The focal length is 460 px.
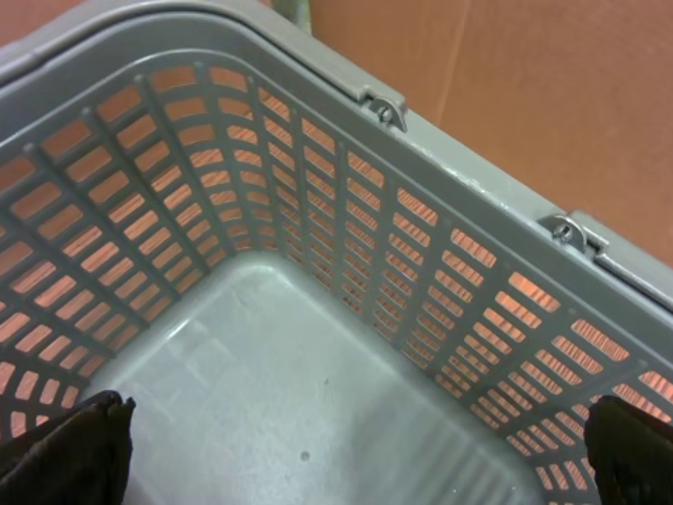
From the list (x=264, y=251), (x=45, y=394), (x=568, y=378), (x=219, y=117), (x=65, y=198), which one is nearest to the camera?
(x=568, y=378)

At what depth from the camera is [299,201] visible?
0.364m

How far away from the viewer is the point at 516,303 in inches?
9.78

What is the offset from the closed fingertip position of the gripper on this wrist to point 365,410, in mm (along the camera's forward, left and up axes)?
(315, -20, -108)

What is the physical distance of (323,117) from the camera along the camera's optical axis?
0.850 ft

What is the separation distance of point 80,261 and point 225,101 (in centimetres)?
15.4

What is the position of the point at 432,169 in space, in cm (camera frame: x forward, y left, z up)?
(21.9, -4.7, 4.1)

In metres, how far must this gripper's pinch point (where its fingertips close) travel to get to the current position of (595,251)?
0.139

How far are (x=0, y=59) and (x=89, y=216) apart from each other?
0.111 meters

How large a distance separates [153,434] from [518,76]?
0.460 m

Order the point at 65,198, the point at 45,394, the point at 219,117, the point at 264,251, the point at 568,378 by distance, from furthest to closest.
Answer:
the point at 264,251
the point at 45,394
the point at 219,117
the point at 65,198
the point at 568,378

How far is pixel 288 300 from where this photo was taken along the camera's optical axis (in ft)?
1.519

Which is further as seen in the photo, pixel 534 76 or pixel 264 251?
pixel 264 251

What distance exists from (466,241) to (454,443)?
18.8 cm

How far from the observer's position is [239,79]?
348 millimetres

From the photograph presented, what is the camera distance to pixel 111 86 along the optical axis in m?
0.268

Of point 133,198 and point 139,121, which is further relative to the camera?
point 133,198

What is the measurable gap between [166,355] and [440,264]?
297 mm

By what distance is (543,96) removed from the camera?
0.403 m

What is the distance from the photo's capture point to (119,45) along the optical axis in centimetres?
25.7

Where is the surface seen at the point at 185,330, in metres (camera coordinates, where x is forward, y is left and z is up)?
(0.452, 0.145, -0.075)

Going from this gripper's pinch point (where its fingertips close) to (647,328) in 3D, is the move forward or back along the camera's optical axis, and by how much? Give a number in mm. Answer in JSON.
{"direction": "forward", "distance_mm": 88}

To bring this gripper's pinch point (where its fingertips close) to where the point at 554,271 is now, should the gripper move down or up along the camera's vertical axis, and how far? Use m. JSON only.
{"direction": "up", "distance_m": 0.026}

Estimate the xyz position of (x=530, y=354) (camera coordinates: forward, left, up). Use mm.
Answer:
(261, -115, -60)

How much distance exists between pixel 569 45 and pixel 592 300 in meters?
0.261

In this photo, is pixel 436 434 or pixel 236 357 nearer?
pixel 436 434

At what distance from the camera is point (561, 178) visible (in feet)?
1.459
